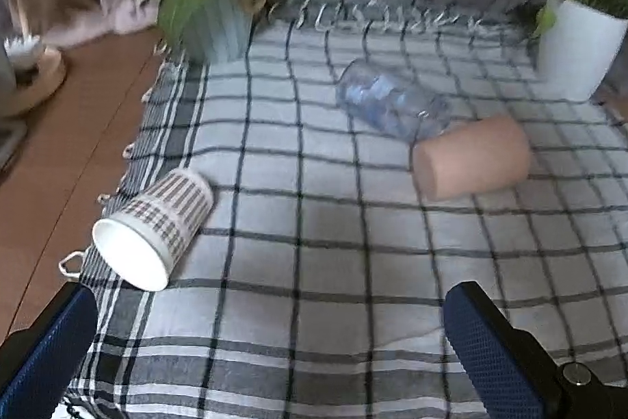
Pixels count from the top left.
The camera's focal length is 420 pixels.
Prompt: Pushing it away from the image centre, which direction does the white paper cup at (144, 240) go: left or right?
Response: Left

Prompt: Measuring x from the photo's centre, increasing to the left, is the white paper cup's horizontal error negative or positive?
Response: Positive

